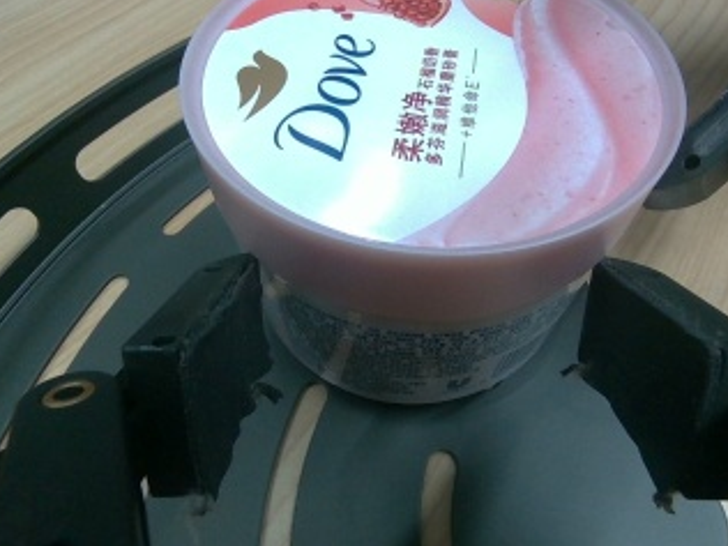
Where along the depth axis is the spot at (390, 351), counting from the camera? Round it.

9 cm

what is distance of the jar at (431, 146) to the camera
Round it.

8 cm

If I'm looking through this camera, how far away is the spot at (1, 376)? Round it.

16 cm

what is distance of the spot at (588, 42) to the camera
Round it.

9 cm

